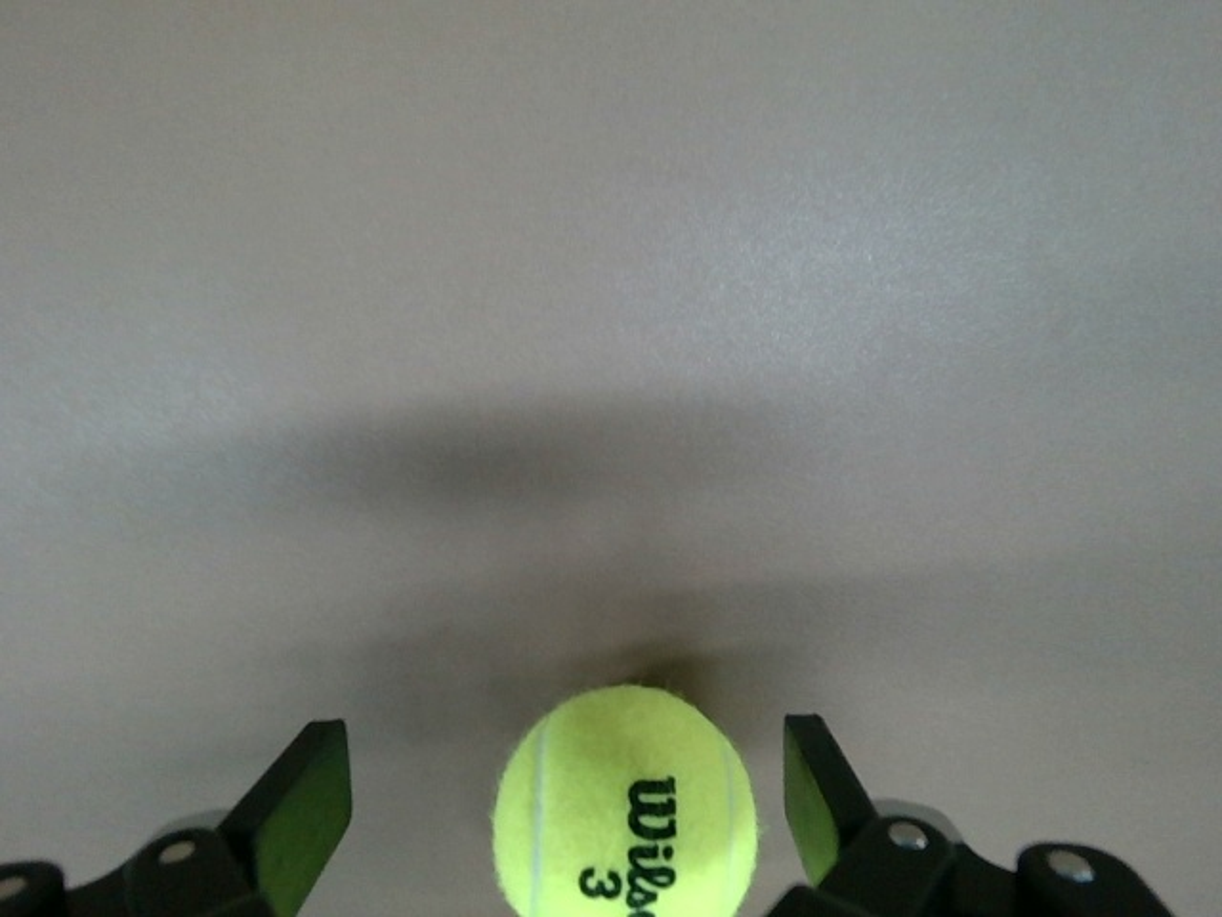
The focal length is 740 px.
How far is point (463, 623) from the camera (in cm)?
21.9
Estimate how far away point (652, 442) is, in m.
0.208
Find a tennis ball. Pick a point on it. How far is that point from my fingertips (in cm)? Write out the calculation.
Where the fingertips would meet: at (566, 730), depth ≈ 16.4 cm
Tennis ball: at (623, 801), depth ≈ 16.4 cm
Ahead = object depth − fingertip depth = 16.4 − 16.4 = 0.0 cm
Right of the fingertips ≈ 1.3 cm
Down from the fingertips ≈ 1.6 cm
Distance = √(ahead² + right² + down²) = √(0.0² + 1.3² + 1.6²) = 2.1 cm
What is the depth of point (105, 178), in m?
0.210
